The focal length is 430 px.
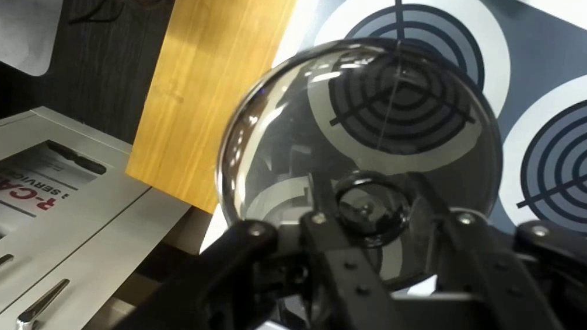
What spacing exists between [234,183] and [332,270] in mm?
86

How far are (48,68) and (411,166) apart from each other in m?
0.403

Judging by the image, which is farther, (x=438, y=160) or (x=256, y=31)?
(x=256, y=31)

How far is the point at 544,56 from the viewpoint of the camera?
23.6 cm

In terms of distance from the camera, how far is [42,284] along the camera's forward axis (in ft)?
2.407

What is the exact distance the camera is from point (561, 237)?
11.7 cm

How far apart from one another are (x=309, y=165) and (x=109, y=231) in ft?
2.804

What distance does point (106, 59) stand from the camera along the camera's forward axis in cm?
118.4

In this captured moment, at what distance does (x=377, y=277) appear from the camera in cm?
9.5

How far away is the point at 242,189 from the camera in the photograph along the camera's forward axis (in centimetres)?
17.4

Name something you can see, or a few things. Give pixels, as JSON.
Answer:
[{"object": "round glass lid", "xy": [280, 158]}]

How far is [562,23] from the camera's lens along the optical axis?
0.749 ft

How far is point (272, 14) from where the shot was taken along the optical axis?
2.437ft

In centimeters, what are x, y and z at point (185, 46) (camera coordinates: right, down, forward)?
(-20.1, -22.1, 79.2)

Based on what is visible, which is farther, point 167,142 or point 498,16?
point 167,142

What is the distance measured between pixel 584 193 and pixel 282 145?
20.3cm

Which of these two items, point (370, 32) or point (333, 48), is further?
point (370, 32)

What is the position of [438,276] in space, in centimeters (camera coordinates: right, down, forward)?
(4.6, 3.5, 13.6)
